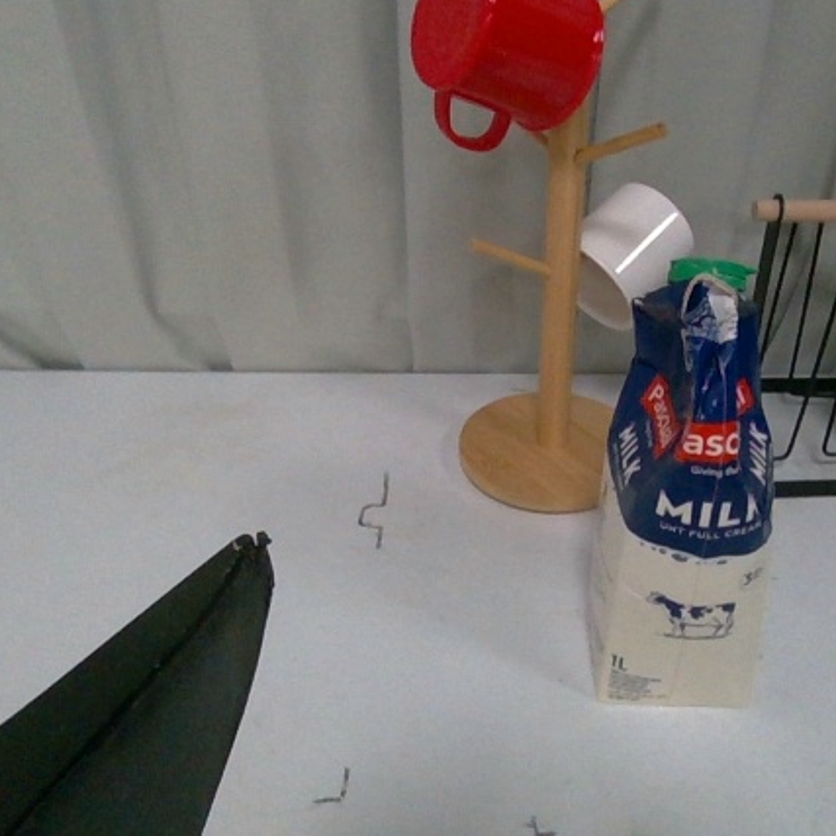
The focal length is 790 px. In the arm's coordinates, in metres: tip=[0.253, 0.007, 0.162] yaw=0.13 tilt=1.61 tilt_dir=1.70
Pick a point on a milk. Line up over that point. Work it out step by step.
Milk: pixel (686, 523)
Going straight down, the gripper lands: below the image
Error right in the image ≈ 0.065 m
Error up in the image ≈ 0.156 m
Image right, in the arm's axes = (cos(yaw), sin(yaw)) = (cos(0.13), sin(0.13)) = (0.992, 0.130)
Image up, in the arm's axes = (-sin(yaw), cos(yaw)) = (-0.130, 0.992)
Move = error right * image right + error up * image up = 0.065 * (0.992, 0.130) + 0.156 * (-0.130, 0.992) = (0.044, 0.163) m
Goal = tip + move = (0.253, 0.007) + (0.044, 0.163) = (0.297, 0.170) m
Length of the move = sqrt(0.044^2 + 0.163^2) = 0.169 m
Lined up before the move (within 0.02 m)? 0.169 >= 0.02, so no
